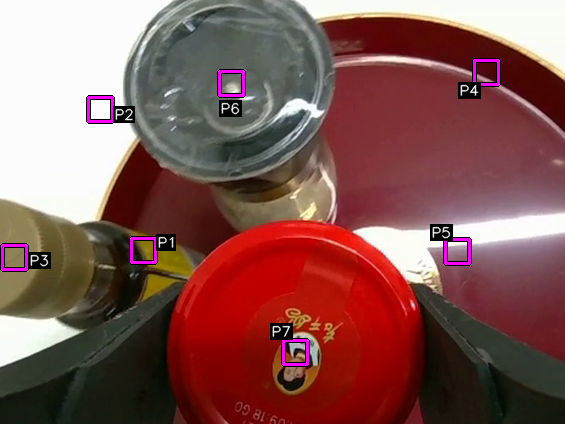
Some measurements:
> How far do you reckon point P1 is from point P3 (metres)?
About 0.054m
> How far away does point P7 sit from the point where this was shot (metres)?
About 0.104m
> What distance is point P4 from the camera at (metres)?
About 0.268m
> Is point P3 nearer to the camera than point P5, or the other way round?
Point P3
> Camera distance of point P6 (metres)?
About 0.141m
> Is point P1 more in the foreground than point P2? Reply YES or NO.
YES
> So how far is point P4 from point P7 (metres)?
About 0.228m
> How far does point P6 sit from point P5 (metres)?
About 0.167m
